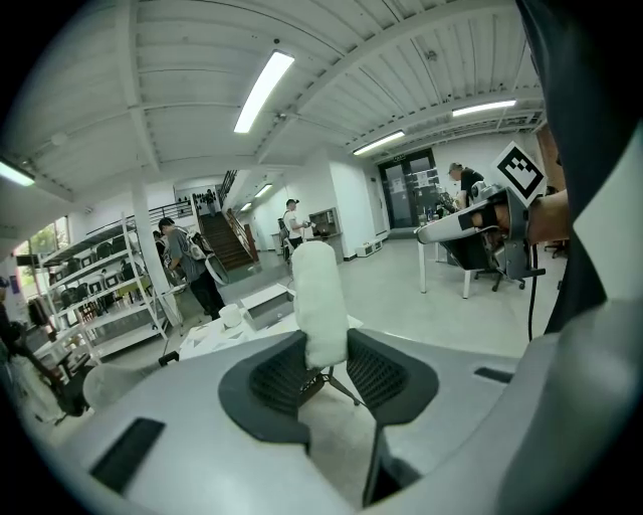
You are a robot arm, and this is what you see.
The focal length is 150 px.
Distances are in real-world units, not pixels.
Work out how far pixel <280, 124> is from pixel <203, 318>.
About 3.55 meters.
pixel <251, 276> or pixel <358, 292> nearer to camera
The closer one is pixel <358, 292>.
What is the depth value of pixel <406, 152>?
I'd say 3.89 meters.
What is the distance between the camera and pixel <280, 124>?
Approximately 2.02 meters.
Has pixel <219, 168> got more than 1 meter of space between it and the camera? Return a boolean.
true
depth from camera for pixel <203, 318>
Depth: 2.10 meters.
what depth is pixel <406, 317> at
I'd say 1.36 meters.
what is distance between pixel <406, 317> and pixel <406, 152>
Estimated: 4.96 meters.
